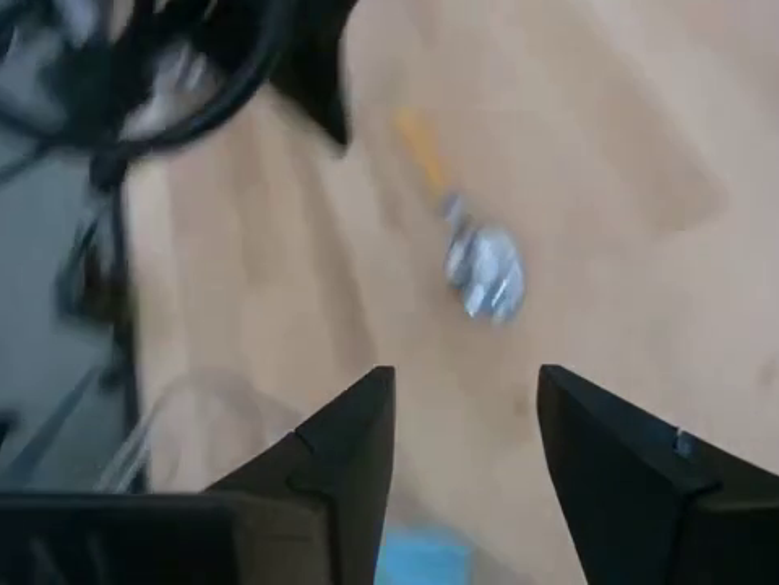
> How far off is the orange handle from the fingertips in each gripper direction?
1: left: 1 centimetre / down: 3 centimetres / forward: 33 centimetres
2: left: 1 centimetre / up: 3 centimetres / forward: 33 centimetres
2
